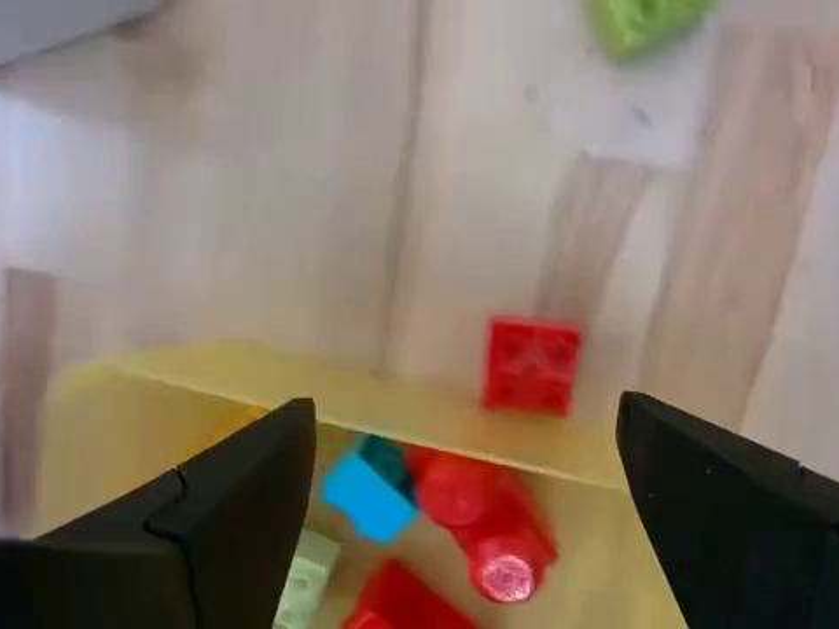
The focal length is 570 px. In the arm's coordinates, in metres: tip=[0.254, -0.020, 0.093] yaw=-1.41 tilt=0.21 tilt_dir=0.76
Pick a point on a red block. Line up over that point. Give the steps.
Red block: pixel (532, 366)
Where the gripper would land: (477, 320)
Offset right in the picture: about 0.021 m
Offset up in the picture: about -0.015 m
Picture right, in the arm's axes = (cos(yaw), sin(yaw)) = (cos(-1.41), sin(-1.41)) = (0.160, -0.987)
Picture up, in the arm's axes = (-sin(yaw), cos(yaw)) = (0.987, 0.160)
Move = offset right * picture right + offset up * picture up = 0.021 * (0.160, -0.987) + (-0.015) * (0.987, 0.160) = (-0.011, -0.023) m
Goal = tip + move = (0.254, -0.020) + (-0.011, -0.023) = (0.243, -0.043) m
Distance to move = sqrt((-0.011)^2 + (-0.023)^2) = 0.025 m
Lined up before moving (within 0.02 m)? 0.025 >= 0.02, so no
